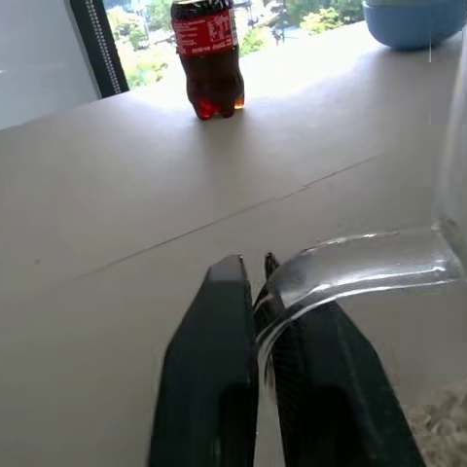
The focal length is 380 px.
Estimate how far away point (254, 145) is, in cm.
32.3
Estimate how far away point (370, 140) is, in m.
0.293
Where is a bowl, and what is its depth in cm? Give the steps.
Position in the image: (409, 24)
Opposite edges: (368, 25), (463, 25)
Size in pixels = 463 - 368 = 95 px
Real size ≈ 10.6 cm
Distance from the camera = focal length · real size / size in pixels = 380 · 10.6 / 95 = 42.4 cm
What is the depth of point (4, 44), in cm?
81.3
